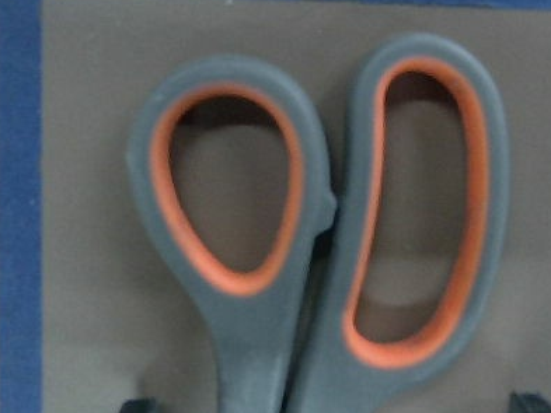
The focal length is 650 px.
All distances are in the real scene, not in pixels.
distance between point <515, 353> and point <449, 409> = 20 mm
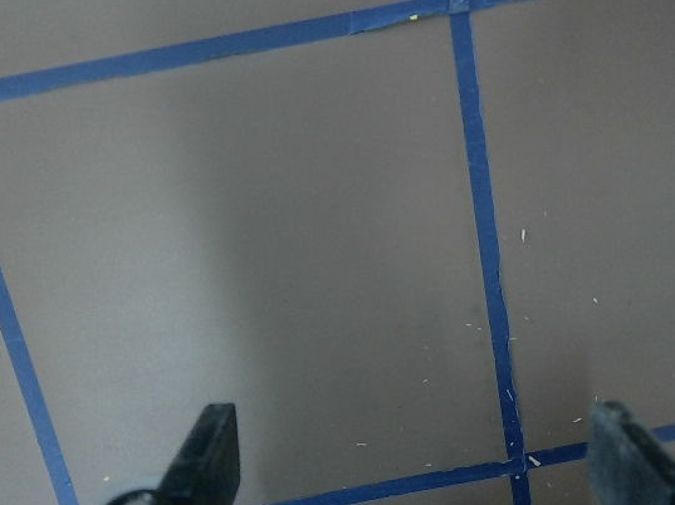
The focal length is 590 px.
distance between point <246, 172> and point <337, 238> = 53 mm
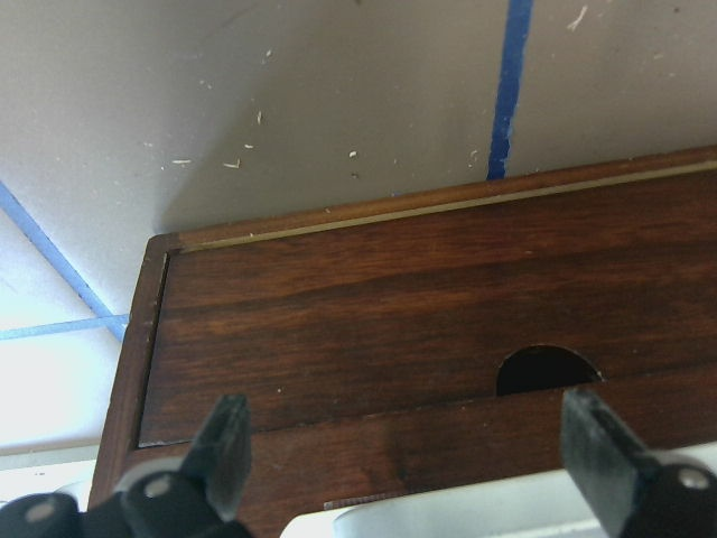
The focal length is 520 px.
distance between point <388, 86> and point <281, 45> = 47 mm
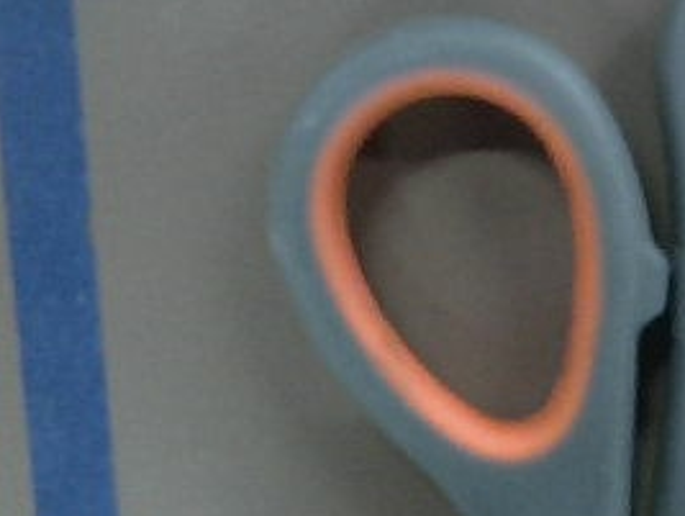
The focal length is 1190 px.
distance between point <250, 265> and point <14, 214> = 28 mm
